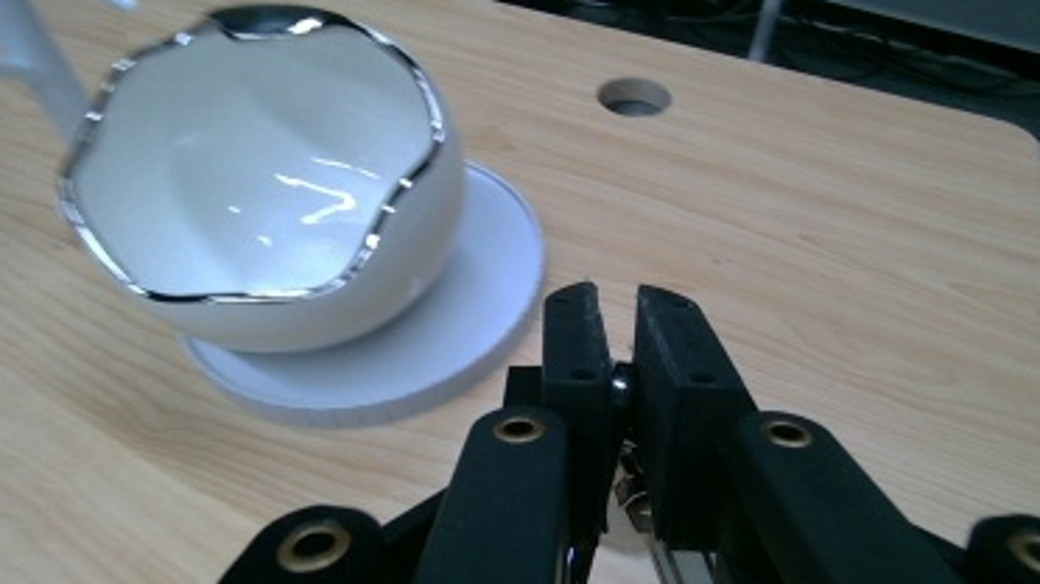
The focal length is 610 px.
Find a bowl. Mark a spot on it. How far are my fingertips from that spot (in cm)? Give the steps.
Where the fingertips would meet: pixel (614, 350), depth: about 11.2 cm
Bowl: pixel (261, 183), depth: about 26.3 cm
Ahead = object depth - fingertip depth = 26.3 - 11.2 = 15.1 cm
Right of the fingertips: about -14.1 cm
Down from the fingertips: about -6.4 cm
Straight-line distance = sqrt(ahead^2 + right^2 + down^2) = sqrt(15.1^2 + (-14.1)^2 + (-6.4)^2) = 21.6 cm
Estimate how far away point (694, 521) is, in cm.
8.1
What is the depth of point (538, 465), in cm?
6.6
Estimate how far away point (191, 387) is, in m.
0.25
